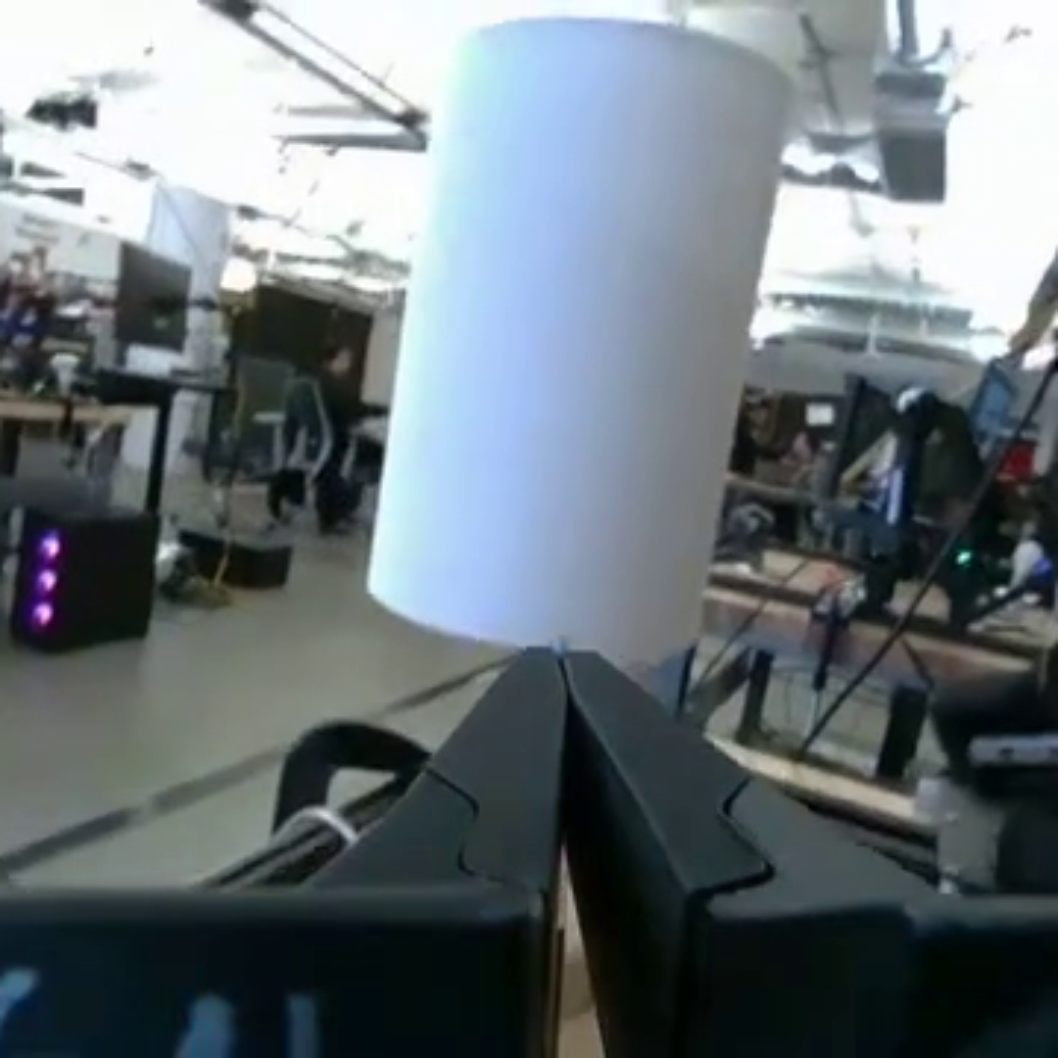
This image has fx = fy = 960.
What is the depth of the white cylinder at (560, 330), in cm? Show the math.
Physical size: about 14.5 cm
Endpoints: (408, 307), (742, 359)
Size in pixels = sqrt((742 - 408)^2 + (359 - 307)^2) = 338 px
Distance from the camera = focal length * physical size / size in pixels = 960 * 14.5 / 338 = 41.2 cm
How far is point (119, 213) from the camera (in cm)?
518.2
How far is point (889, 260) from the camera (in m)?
4.96
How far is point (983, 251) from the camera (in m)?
4.92
